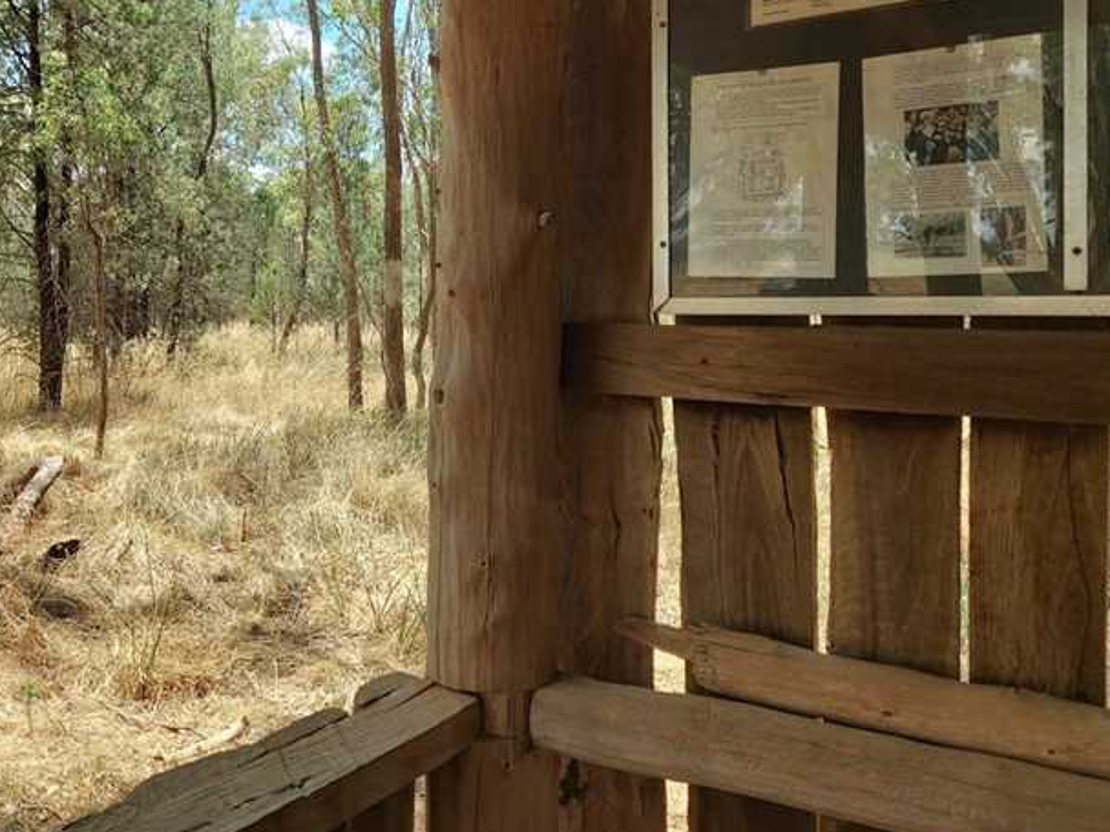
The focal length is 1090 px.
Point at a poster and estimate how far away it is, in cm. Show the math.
Position in the image: (957, 161)
Edges: (948, 274), (964, 44)
Span in the image = sqrt((964 - 948)**2 + (274 - 44)**2) = 231 px
Real span ~ 29.0 cm
Distance = focal length * real span / span in the image = 1090 * 29.0 / 231 = 136.8 cm
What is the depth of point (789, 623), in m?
1.458
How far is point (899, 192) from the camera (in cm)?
140.2
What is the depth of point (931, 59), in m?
1.388
